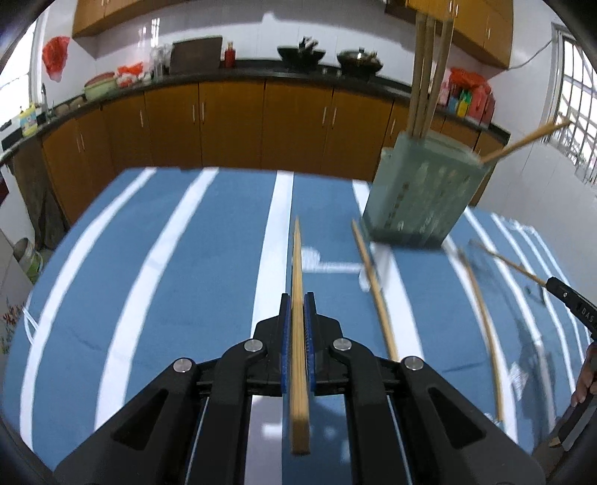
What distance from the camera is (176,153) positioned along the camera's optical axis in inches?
49.22

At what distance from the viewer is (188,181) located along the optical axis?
342 mm

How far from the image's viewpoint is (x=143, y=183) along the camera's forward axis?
0.33 meters

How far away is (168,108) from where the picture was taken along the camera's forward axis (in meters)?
1.03

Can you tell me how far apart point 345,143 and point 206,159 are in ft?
2.87

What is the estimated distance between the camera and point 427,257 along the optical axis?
0.28m

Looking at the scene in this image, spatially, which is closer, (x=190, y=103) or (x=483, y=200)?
(x=190, y=103)

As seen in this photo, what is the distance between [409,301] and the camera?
22.5 centimetres

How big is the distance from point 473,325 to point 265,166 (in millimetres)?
1389

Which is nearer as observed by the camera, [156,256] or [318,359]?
[318,359]

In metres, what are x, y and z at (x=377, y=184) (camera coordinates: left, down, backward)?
(-0.097, -0.070, -0.261)

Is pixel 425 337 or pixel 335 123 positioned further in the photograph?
pixel 335 123

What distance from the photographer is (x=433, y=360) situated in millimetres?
173

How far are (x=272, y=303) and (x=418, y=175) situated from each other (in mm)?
198

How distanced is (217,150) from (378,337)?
139.3 centimetres

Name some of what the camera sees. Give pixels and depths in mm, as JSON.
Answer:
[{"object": "desk", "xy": [179, 284], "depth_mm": 207}, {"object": "chopstick", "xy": [297, 284], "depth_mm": 139}]

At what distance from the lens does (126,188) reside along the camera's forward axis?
1.023 feet

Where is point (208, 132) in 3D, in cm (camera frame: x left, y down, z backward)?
(53.4, -65.4, -119.2)
